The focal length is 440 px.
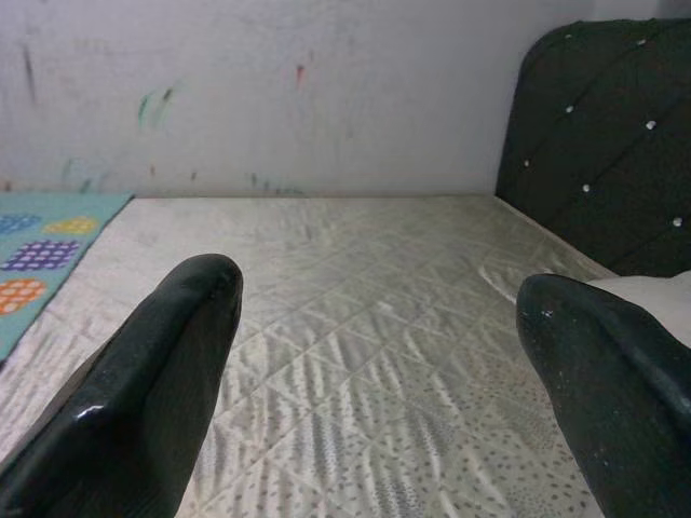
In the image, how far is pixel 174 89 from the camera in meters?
1.233

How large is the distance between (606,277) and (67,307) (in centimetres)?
114.8

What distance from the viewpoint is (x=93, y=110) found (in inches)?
47.81

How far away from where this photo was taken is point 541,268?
1070 millimetres

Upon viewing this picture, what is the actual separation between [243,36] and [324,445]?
1105 millimetres

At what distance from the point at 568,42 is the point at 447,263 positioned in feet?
2.382

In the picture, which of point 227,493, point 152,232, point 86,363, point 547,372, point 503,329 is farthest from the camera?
point 152,232

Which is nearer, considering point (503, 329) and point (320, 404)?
point (320, 404)

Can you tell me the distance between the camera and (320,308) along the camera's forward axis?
846 millimetres

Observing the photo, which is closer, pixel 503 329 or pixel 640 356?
pixel 640 356

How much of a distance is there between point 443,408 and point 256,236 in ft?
2.187

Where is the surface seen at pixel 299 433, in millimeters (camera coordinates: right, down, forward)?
(-67, 231, 579)

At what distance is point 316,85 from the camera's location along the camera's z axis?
1.303m

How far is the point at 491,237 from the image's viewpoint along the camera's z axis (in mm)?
1219

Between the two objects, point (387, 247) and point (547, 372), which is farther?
point (387, 247)

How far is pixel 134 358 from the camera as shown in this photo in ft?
0.207

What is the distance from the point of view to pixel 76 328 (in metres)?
0.747

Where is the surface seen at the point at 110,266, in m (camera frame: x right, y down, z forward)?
(-0.514, 0.017, 0.940)

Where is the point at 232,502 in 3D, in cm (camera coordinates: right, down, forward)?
(-13.1, 27.3, 48.9)

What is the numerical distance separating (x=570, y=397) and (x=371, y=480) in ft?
1.649

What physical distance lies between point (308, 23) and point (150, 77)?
462 mm

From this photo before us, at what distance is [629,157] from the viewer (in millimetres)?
1008

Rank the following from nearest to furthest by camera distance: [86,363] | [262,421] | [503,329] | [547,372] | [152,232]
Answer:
[86,363] < [547,372] < [262,421] < [503,329] < [152,232]
